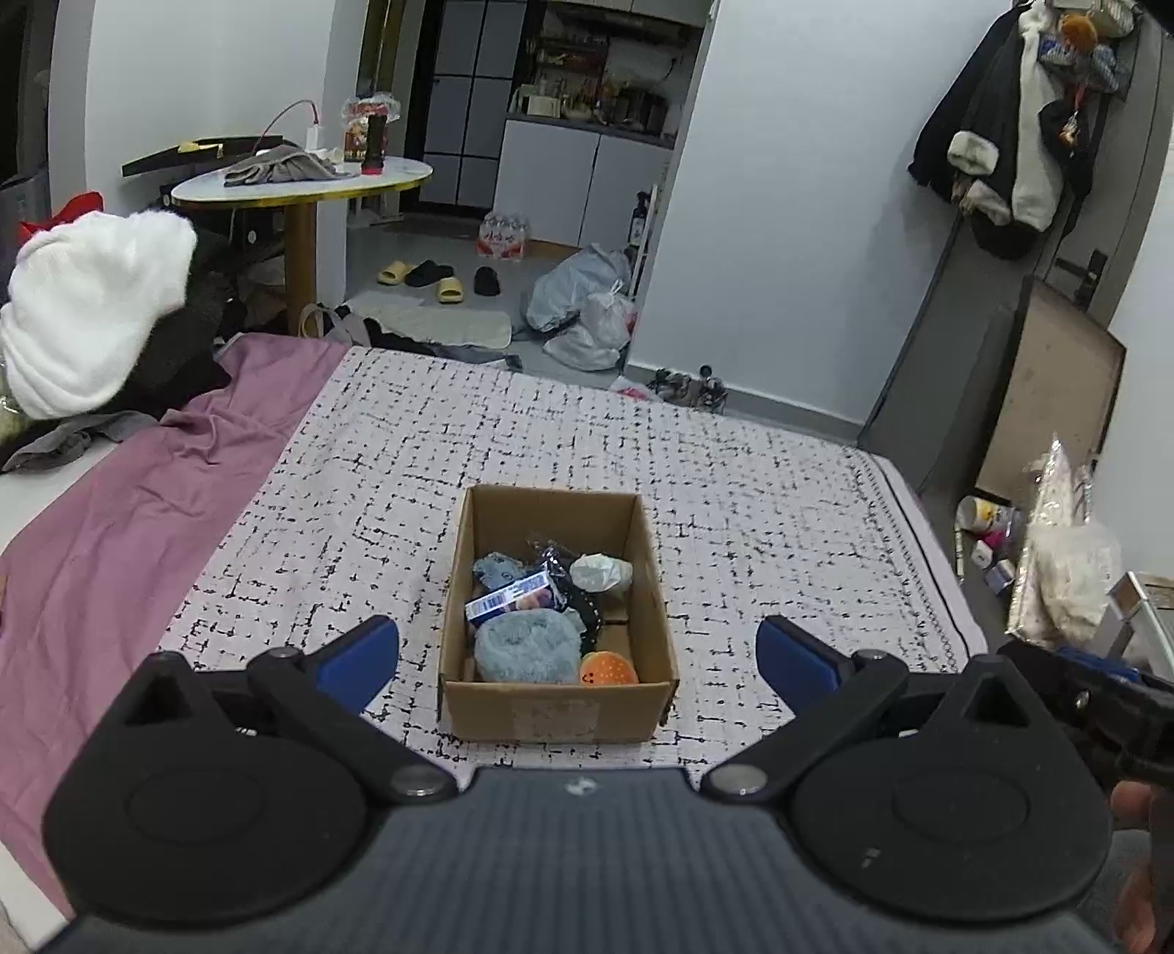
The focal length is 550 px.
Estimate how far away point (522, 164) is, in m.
2.401
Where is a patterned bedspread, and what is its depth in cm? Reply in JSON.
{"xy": [768, 521], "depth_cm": 66.6}
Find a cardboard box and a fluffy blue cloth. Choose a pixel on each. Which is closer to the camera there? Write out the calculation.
Cardboard box: at (499, 518), depth ≈ 48.8 cm
Fluffy blue cloth: at (523, 643), depth ≈ 36.7 cm
Comparison: 36.7 < 48.8
Closer to the camera: fluffy blue cloth
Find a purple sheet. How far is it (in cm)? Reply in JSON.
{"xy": [156, 544], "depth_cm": 45.4}
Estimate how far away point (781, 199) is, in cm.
137.2
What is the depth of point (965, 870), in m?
0.035
